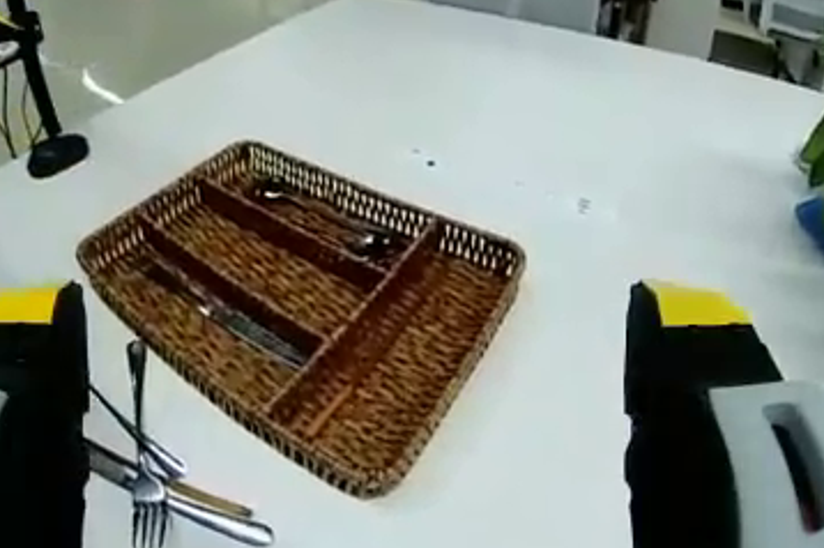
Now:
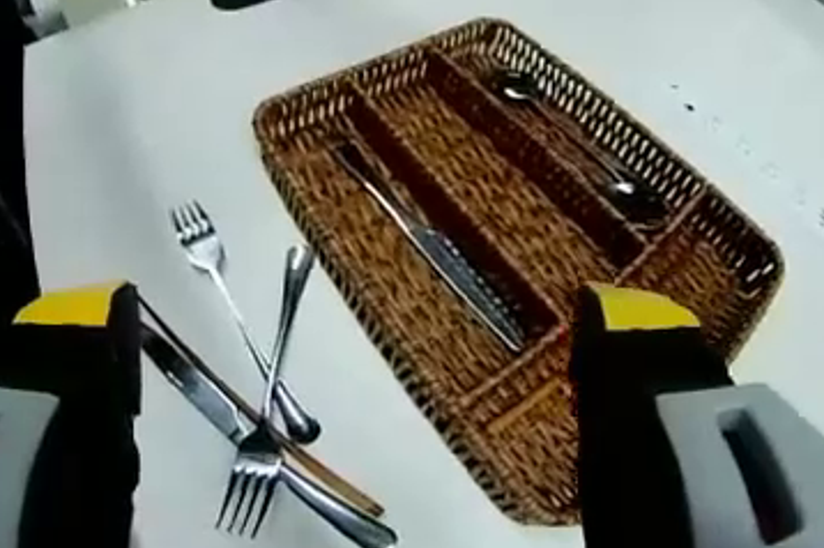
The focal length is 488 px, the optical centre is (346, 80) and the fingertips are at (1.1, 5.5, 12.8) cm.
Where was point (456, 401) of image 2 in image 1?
[275, 420]
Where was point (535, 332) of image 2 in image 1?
[318, 358]
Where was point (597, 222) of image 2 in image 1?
[351, 270]
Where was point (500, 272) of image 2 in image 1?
[282, 324]
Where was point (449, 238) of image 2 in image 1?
[241, 310]
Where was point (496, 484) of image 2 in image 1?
[335, 475]
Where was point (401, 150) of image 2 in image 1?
[191, 258]
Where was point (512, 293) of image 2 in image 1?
[295, 337]
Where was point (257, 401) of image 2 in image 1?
[133, 455]
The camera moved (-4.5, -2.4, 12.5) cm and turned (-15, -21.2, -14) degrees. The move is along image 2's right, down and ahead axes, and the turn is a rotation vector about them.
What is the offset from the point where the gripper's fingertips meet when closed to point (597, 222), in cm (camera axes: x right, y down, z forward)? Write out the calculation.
Match in image 1: (351, 270)
Lens distortion: too large to triangulate
Depth by eye ~ 29.7 cm
Right of the camera ~ 17.5 cm
Down from the camera ~ 9.9 cm
Offset = (right, down, depth) - fingertips = (17.5, 9.9, 29.7) - (1.1, 5.5, 12.8) = (16.4, 4.4, 16.9) cm
Between the fingers? no
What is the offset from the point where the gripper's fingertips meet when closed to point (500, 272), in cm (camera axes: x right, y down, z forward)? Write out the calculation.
Match in image 1: (282, 324)
Lens distortion: significant, but it mostly cancels in the depth
Corrected for the turn = (282, 324) rotated by (15, 21.2, 14) degrees = (424, 181)
Disparity in y = 181 - 272 = -91 px
Pixels from centre = 181 - 80 = 101 px
Depth = (focal length * move down - pixels from centre * move ahead) / disparity = (488 * (-2.4) - 101 * 12.5) / (-91) = (-1171.2 - 1262.5) / (-91) = -2433.7 / (-91) = 26.7 cm
Right of the camera ~ 9.3 cm
Down from the camera ~ 11.6 cm
Offset = (right, down, depth) - fingertips = (9.3, 11.6, 26.7) - (1.1, 5.5, 12.8) = (8.2, 6.1, 13.9) cm
Between the fingers? no
